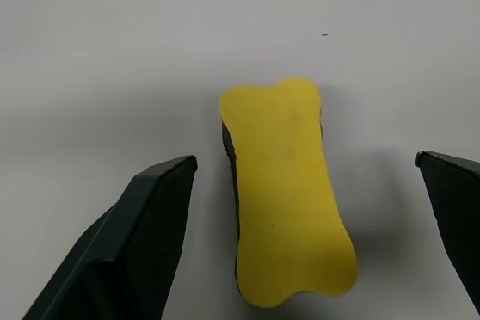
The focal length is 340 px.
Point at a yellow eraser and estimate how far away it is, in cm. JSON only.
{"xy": [295, 249], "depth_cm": 9.4}
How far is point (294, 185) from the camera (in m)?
0.101
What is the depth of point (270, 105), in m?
0.112
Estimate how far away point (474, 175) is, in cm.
7.5
